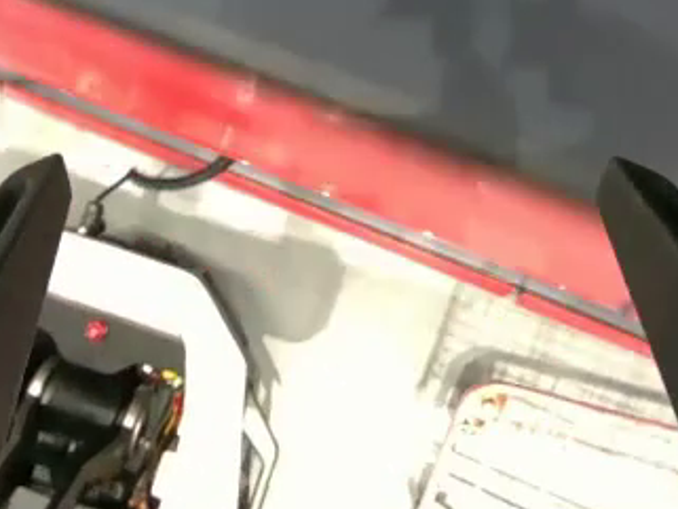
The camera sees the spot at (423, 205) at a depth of 258 millimeters.
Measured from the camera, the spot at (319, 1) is 244 millimeters away.
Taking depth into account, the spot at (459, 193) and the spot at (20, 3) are 187 millimeters apart.
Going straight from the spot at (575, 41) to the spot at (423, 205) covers 78 millimeters.
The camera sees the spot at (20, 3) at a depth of 257 millimeters.
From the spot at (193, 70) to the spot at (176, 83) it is 9 millimeters.
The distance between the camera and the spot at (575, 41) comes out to 245 millimeters.
